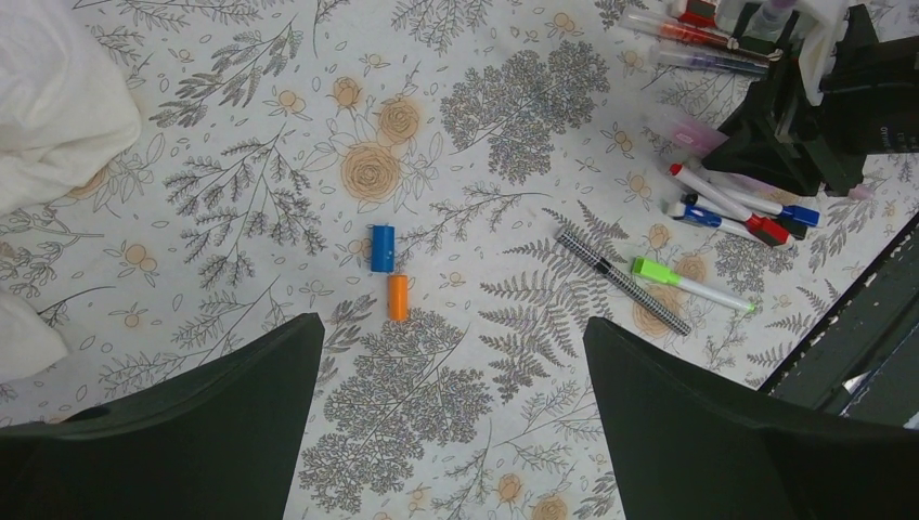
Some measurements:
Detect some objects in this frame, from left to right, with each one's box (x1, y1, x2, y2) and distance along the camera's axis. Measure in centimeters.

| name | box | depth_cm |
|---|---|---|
| white cloth | [0, 0, 141, 214] | 25.9 |
| blue cylinder | [371, 225, 396, 273] | 30.8 |
| orange cylinder | [388, 274, 409, 321] | 31.5 |
| black patterned pen | [556, 229, 691, 336] | 33.6 |
| clear plastic pen | [620, 5, 768, 62] | 34.8 |
| green marker | [632, 257, 755, 313] | 34.3 |
| red marker | [670, 164, 789, 247] | 34.7 |

